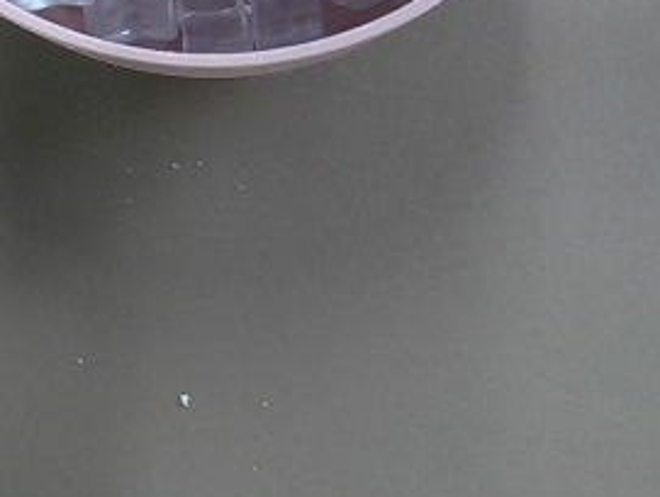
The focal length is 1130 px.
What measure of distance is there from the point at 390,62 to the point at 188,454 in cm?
14.1

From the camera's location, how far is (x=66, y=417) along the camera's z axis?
34.5cm

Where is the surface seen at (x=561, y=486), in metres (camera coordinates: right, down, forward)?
(0.072, 0.074, 0.357)

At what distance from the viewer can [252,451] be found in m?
0.349

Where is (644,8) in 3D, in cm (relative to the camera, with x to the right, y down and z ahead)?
(10.1, -7.8, 37.7)

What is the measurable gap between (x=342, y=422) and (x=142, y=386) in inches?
2.50

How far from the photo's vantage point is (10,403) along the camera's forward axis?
0.344 m

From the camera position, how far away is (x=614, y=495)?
35.9 cm

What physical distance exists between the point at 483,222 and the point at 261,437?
9.8 cm

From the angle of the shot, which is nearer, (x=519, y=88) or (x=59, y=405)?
(x=59, y=405)

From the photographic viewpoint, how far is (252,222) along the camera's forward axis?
1.171 feet

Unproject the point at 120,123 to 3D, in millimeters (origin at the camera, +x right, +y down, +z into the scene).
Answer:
(-67, -40, 356)

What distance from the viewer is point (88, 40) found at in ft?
0.851

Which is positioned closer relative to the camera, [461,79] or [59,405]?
[59,405]

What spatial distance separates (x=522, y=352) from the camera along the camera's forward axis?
1.184 ft

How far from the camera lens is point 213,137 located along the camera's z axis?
35.9 centimetres

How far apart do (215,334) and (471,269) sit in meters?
0.084

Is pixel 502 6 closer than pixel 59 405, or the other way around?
pixel 59 405

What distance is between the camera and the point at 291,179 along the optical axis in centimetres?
36.0

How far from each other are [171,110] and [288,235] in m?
0.055

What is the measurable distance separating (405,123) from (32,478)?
0.534 feet
